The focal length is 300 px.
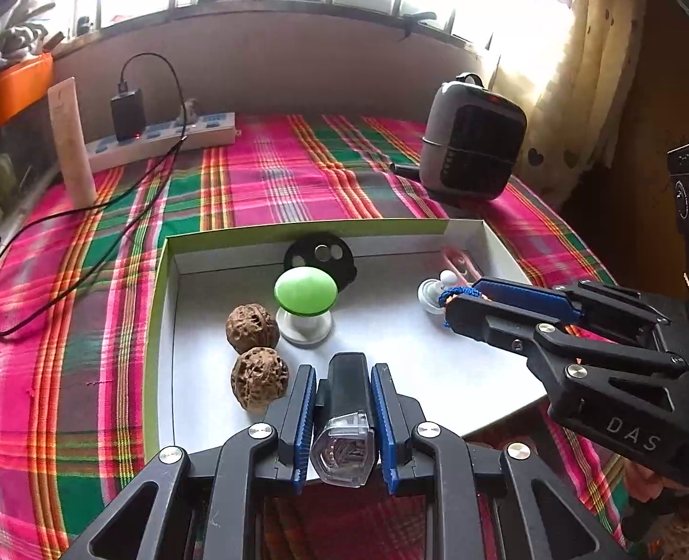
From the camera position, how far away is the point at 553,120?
0.539m

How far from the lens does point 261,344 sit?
142mm

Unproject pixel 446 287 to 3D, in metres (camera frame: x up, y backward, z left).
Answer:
(-0.005, -0.189, -0.067)

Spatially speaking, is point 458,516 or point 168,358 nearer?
point 458,516

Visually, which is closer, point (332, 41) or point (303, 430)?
point (303, 430)

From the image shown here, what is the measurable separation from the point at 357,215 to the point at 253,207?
92 mm

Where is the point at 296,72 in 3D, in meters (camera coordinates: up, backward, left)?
(0.375, -0.436, 0.084)

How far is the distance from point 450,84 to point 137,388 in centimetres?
35.6

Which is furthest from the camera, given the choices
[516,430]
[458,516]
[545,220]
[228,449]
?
[545,220]

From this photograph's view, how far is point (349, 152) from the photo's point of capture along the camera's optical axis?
36.3 cm

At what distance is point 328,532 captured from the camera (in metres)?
0.101

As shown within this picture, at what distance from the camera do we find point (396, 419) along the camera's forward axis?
0.266ft

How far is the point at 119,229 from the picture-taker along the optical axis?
0.686ft

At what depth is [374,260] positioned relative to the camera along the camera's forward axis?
0.723 ft

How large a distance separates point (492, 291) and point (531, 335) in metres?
0.047

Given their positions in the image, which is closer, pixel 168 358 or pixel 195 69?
pixel 168 358

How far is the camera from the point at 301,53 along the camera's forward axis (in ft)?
1.361

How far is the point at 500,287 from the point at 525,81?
71.5 cm

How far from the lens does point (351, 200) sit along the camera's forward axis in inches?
10.94

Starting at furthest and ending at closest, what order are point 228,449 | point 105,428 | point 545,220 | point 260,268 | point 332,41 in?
point 332,41 → point 545,220 → point 260,268 → point 105,428 → point 228,449

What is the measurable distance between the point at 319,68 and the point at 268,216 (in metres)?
0.391

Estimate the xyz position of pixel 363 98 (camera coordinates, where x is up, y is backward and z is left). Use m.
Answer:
(0.361, -0.512, -0.038)

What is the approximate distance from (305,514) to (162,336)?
0.379ft
